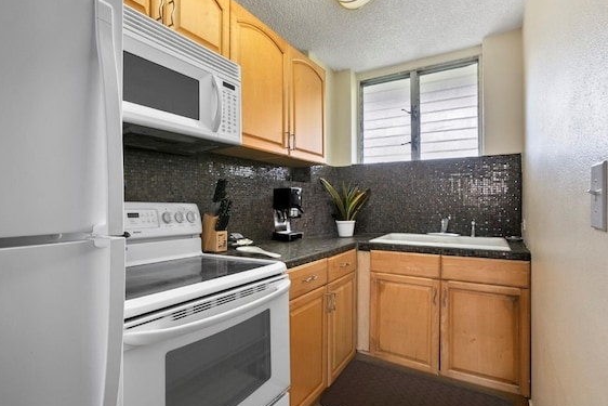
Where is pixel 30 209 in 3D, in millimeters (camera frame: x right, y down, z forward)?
(-452, 10, 534)

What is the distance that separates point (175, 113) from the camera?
1.30 metres

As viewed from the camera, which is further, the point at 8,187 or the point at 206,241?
the point at 206,241

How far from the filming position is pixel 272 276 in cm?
129

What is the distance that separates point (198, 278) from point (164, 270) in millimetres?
263

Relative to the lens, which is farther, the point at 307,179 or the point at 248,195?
the point at 307,179

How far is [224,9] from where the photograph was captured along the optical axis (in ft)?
5.10

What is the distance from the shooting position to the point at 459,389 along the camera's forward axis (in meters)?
1.99

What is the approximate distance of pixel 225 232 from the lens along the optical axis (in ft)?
5.73

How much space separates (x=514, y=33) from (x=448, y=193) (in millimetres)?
1261

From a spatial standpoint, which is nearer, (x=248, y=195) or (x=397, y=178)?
(x=248, y=195)

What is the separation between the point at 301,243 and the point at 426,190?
3.93 feet

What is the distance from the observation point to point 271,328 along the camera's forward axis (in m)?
1.25

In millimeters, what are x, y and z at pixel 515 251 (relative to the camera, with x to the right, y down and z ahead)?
(1194, 273, 1822)

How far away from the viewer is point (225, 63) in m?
1.50

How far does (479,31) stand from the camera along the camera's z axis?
7.62 ft

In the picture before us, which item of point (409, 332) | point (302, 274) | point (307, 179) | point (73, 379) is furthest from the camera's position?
point (307, 179)

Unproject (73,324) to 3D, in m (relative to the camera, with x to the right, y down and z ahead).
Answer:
(-0.42, 0.22, 0.59)

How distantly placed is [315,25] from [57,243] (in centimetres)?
219

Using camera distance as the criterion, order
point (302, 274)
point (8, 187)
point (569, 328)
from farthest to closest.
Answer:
point (302, 274) → point (569, 328) → point (8, 187)

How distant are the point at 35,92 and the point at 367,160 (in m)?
2.75

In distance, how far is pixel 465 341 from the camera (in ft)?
6.37

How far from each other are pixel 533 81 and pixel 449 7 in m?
0.86
